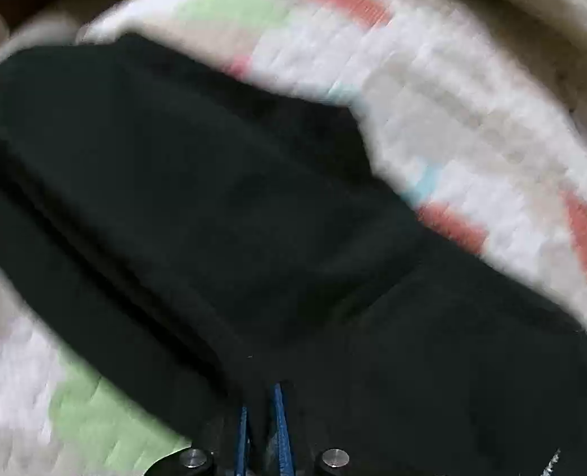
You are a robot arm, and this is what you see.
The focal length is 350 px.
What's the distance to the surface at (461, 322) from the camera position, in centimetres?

16.8

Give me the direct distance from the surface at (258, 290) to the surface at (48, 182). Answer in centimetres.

11.2

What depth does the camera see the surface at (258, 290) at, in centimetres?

14.6

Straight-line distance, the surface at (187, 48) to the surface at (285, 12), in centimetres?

10.0

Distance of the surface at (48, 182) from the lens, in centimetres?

13.4

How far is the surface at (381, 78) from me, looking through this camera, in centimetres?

25.1

